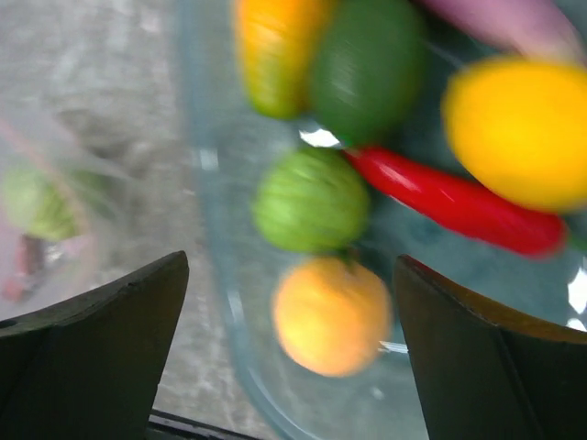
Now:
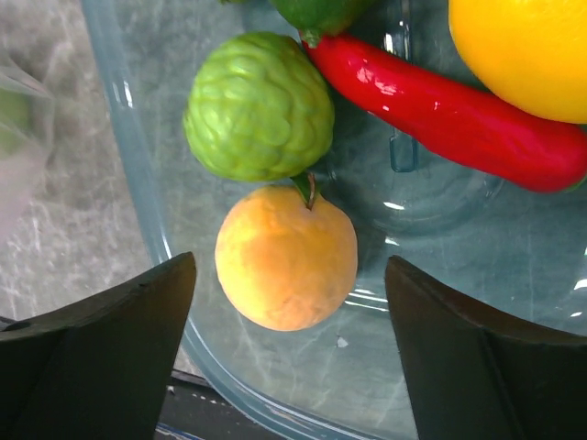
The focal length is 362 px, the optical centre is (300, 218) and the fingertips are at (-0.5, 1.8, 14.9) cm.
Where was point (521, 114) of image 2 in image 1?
[505, 202]
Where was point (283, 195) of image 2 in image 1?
[331, 264]
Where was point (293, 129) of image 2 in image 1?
[342, 215]
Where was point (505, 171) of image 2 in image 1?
[502, 243]
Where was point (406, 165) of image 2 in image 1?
[427, 240]
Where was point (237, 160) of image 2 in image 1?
[299, 238]
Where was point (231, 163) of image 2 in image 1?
[294, 240]
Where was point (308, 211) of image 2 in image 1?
[351, 275]
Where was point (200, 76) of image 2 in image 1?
[272, 178]
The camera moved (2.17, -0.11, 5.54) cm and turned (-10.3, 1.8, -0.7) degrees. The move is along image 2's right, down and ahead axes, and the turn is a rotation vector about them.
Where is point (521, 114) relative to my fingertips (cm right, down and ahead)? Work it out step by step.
Match in image 1: (505, 202)
Lens distortion: small, but the point shifts too little to triangulate reliably
Estimated depth: about 13.9 cm
Right of the camera: about 8.6 cm
Down from the camera: about -4.1 cm
Offset = (right, down, depth) - fingertips = (8.6, -4.1, 13.9) - (-0.5, 1.8, 14.9) = (9.1, -5.9, -1.0) cm
Between the fingers? no
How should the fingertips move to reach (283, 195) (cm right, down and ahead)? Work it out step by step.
Match in image 1: (331, 264)
Lens distortion: small
With the camera's turn undone = (331, 264) rotated by (10.3, -1.8, 0.7) degrees = (319, 199)
Disparity in x = 319 - 283 = 36 px
Pixels from centre = 319 - 300 = 19 px
Depth = (focal length * move right - pixels from centre * move ahead) / disparity = (362 * 2.17 - 19 * 5.54) / 36 = (785.54 - 105.26) / 36 = 680.28 / 36 = 18.9 cm
Right of the camera = (x - centre x) * depth / focal length = (283 - 300) * 18.9 / 362 = -0.9 cm
Down from the camera = (y - centre y) * depth / focal length = (195 - 218) * 18.9 / 362 = -1.2 cm
Offset = (right, down, depth) - fingertips = (-0.9, -1.2, 18.9) - (-0.5, 1.8, 14.9) = (-0.4, -3.0, 4.0) cm
Between the fingers? no
